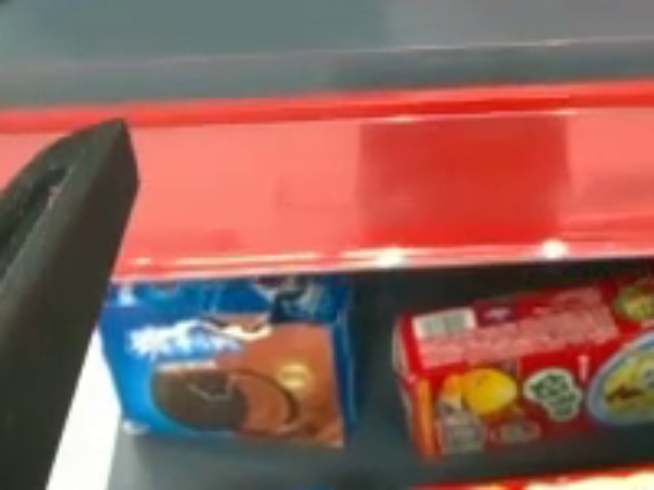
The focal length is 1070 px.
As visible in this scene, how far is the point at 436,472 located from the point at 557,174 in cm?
37.3

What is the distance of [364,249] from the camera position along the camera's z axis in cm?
23.7

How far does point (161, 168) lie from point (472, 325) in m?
0.32

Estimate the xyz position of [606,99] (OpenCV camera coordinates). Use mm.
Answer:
(58, -30, 217)

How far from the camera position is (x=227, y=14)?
0.24 metres

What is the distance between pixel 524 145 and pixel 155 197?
0.261ft

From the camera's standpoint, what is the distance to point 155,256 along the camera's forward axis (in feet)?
0.80

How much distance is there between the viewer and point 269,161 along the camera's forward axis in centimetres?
23.0

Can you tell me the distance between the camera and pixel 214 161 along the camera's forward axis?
231 mm

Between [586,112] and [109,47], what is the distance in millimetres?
102

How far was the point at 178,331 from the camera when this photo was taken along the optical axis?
553mm

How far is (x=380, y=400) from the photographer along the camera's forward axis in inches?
23.60

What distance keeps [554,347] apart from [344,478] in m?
0.14

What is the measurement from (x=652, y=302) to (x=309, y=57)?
0.35m

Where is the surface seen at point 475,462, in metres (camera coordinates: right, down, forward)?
(0.081, 0.117, 0.571)

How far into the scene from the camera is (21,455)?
0.10 meters

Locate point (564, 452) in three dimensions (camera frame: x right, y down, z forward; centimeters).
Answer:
(12.8, 11.2, 56.6)

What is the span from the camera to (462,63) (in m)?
0.22
